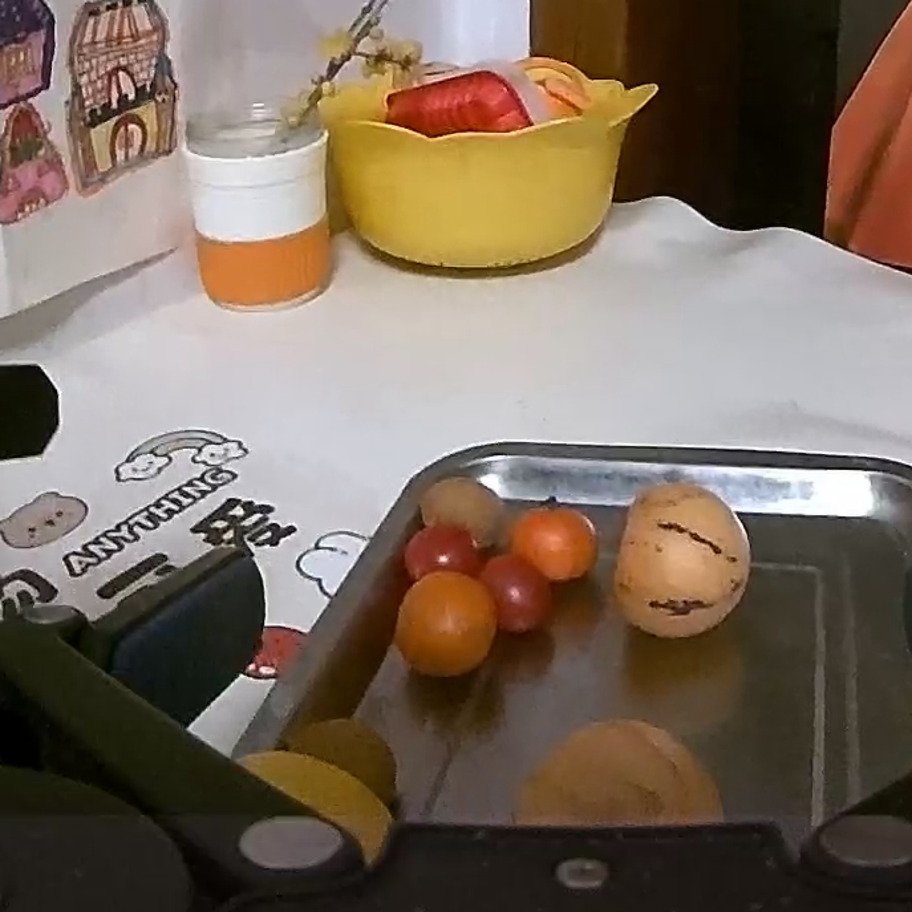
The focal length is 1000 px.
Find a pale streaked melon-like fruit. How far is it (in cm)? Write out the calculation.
Position in the image: (684, 556)
Endpoints: (665, 637), (702, 487)
Size in the image = √((702 − 665)² + (637 − 487)²) = 154 px
Real size ≈ 4.6 cm
Depth = focal length × real size / size in the image = 1000 × 4.6 / 154 = 29.9 cm
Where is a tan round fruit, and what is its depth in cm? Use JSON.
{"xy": [617, 774], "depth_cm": 19.0}
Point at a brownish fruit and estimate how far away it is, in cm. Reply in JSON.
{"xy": [461, 507], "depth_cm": 33.5}
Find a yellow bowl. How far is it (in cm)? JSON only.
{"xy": [483, 183], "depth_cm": 53.7}
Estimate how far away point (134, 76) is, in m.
0.487
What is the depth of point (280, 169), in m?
0.505
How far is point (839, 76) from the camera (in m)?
0.833
